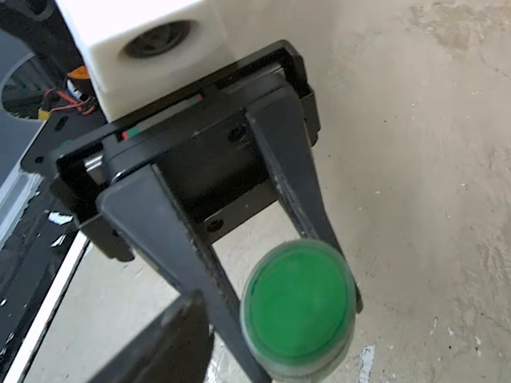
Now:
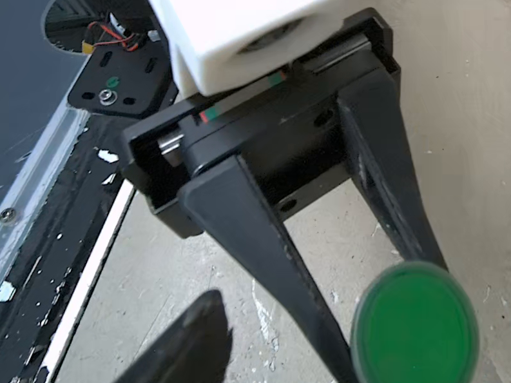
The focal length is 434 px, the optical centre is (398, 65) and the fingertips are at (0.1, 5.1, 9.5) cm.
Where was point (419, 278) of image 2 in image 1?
[306, 253]
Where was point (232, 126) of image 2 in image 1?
[149, 140]
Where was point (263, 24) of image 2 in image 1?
[142, 24]
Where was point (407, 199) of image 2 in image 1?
[306, 195]
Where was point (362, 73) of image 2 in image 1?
[269, 90]
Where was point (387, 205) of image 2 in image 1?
[289, 201]
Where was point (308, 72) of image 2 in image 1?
[223, 94]
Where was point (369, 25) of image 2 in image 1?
[282, 54]
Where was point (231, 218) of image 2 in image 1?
[144, 219]
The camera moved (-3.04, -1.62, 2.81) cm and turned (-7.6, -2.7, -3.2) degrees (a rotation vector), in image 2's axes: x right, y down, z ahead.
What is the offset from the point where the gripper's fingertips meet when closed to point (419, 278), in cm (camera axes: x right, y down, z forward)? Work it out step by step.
In image 1: (306, 253)
Lens distortion: small
With the camera's turn undone = (306, 253) rotated by (7.6, 2.7, 3.2) degrees = (323, 182)
Parallax in x = 323 - 419 = -96 px
Pixels from centre = 323 - 398 = -75 px
Depth = (focal length * move right - pixels from centre * move ahead) / parallax = (434 * (-3.04) - (-75) * 2.81) / (-96) = (-1319.36 - (-210.75)) / (-96) = -1108.61 / (-96) = 11.5 cm
Right of the camera ≈ 0.6 cm
Down from the camera ≈ 5.3 cm
Offset = (right, down, depth) - fingertips = (0.6, 5.3, 11.5) - (0.1, 5.1, 9.5) = (0.5, 0.2, 2.0) cm
Between the fingers? no
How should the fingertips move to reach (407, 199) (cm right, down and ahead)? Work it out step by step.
In image 1: (306, 195)
Lens distortion: small
With the camera's turn undone = (306, 195) rotated by (7.6, 2.7, 3.2) degrees = (324, 129)
Parallax in x = 324 - 407 = -83 px
Pixels from centre = 324 - 398 = -74 px
Depth = (focal length * move right - pixels from centre * move ahead) / parallax = (434 * (-3.04) - (-74) * 2.81) / (-83) = (-1319.36 - (-207.94)) / (-83) = -1111.42 / (-83) = 13.4 cm
Right of the camera ≈ 0.3 cm
Down from the camera ≈ 3.8 cm
Offset = (right, down, depth) - fingertips = (0.3, 3.8, 13.4) - (0.1, 5.1, 9.5) = (0.2, -1.3, 3.9) cm
Between the fingers? no
